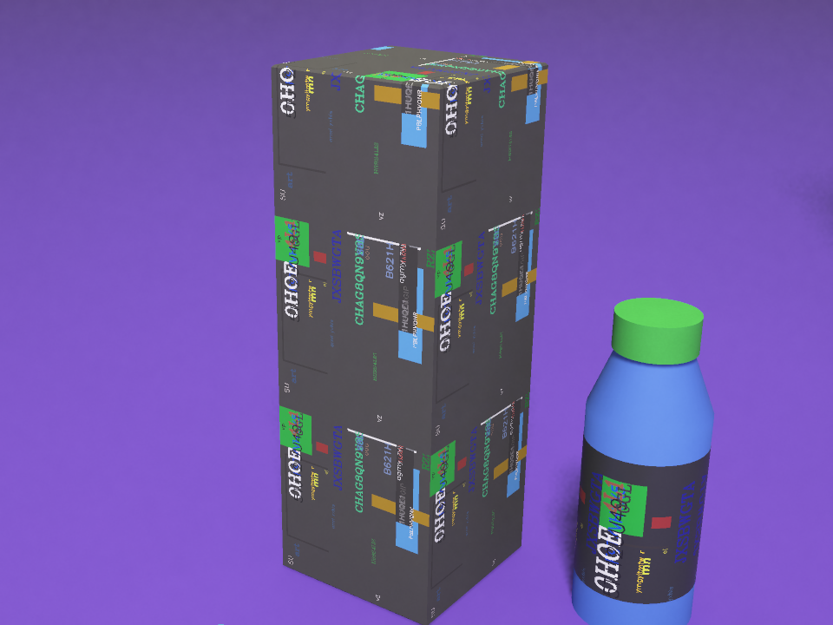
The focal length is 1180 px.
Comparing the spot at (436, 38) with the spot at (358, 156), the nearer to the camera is the spot at (358, 156).
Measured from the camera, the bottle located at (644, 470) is 396 millimetres away.
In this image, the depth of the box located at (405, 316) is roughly 389 millimetres.
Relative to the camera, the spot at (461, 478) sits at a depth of 421 millimetres.
